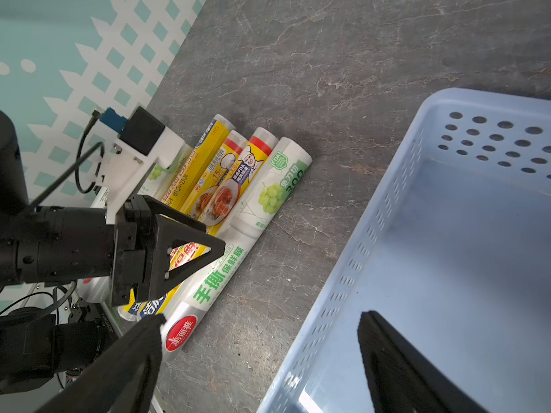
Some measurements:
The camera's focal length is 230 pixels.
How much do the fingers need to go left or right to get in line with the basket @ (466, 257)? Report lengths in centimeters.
Close to 18.7 cm right.

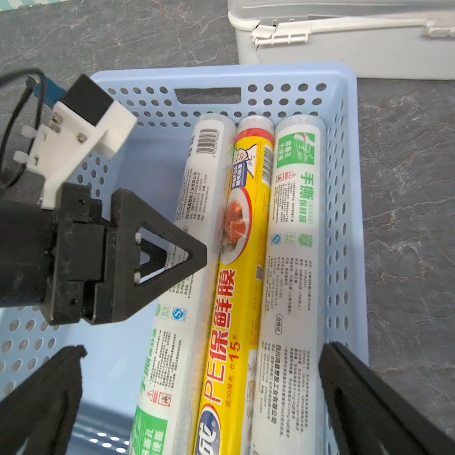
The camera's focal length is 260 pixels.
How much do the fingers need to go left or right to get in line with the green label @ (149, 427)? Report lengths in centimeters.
Close to 3.6 cm left.

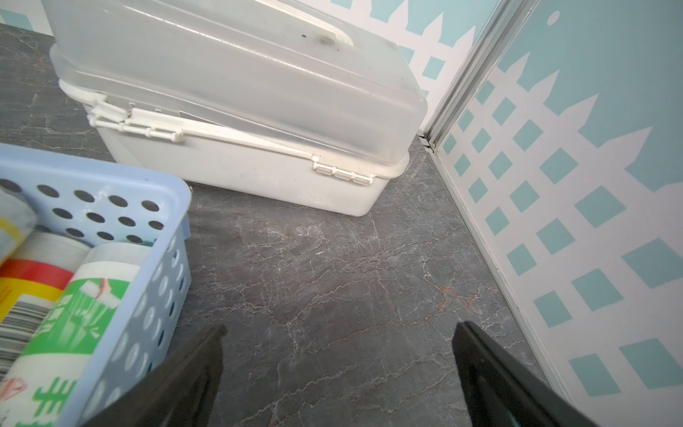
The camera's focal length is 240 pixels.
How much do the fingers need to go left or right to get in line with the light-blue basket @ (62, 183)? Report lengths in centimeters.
Close to 13.7 cm left.

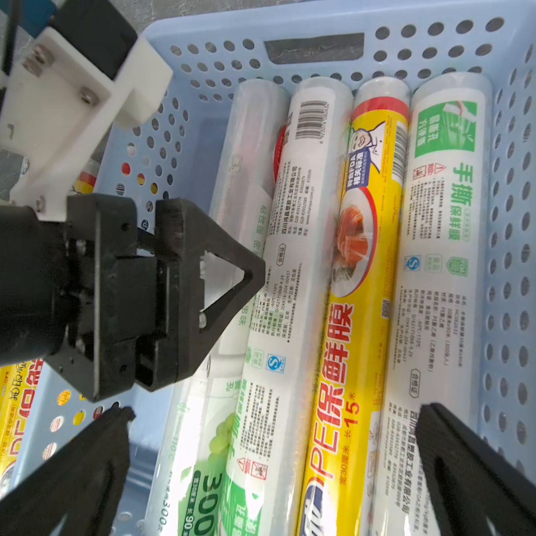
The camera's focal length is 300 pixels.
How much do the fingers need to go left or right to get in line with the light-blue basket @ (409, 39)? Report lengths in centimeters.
Close to 8.5 cm right.

